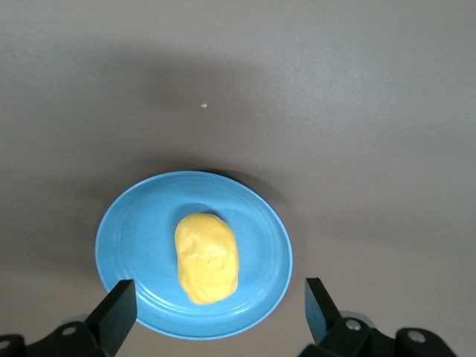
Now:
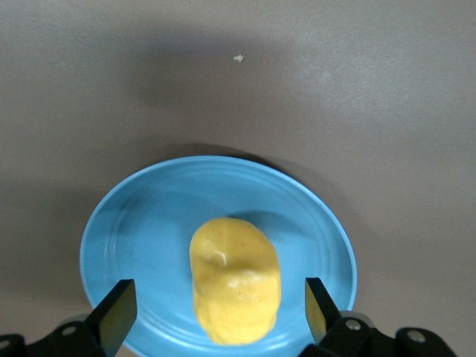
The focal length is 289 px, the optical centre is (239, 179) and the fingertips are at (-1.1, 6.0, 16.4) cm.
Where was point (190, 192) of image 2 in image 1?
[175, 195]
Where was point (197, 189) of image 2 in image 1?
[179, 193]
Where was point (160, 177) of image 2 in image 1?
[153, 186]
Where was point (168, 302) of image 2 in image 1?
[160, 281]
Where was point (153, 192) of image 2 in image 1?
[148, 196]
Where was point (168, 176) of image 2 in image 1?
[159, 185]
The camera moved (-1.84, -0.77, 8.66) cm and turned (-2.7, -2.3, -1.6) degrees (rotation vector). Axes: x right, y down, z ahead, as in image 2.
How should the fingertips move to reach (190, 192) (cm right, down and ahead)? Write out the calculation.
Match in image 1: (175, 195)
Lens distortion: small
Without the rotation = (175, 195) rotated by (2.7, 2.3, 1.6) degrees = (187, 180)
Parallax in y = 180 - 192 = -12 px
Pixels from centre = 180 - 179 = 1 px
Depth = (focal length * move down - pixels from centre * move ahead) / parallax = (289 * (-0.77) - 1 * 8.66) / (-12) = (-222.53 - 8.66) / (-12) = -231.19 / (-12) = 19.3 cm
Right of the camera = (x - centre x) * depth / focal length = (190 - 239) * 19.3 / 289 = -3.3 cm
Down from the camera = (y - centre y) * depth / focal length = (192 - 179) * 19.3 / 289 = 0.9 cm
From the fingertips = (right, down, depth) - fingertips = (-3.3, 0.9, 19.3) - (-1.1, 6.0, 16.4) = (-2.2, -5.1, 2.9) cm
Between the fingers? no
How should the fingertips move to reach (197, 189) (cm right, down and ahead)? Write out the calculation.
Match in image 1: (179, 193)
Lens distortion: small, but the shift is too small to rely on once the turn is undone
Depth by eye ~ 20.2 cm
Right of the camera = (x - centre x) * depth / focal length = (197 - 239) * 20.2 / 289 = -2.9 cm
Down from the camera = (y - centre y) * depth / focal length = (189 - 179) * 20.2 / 289 = 0.7 cm
From the fingertips = (right, down, depth) - fingertips = (-2.9, 0.7, 20.2) - (-1.1, 6.0, 16.4) = (-1.8, -5.3, 3.8) cm
Between the fingers? no
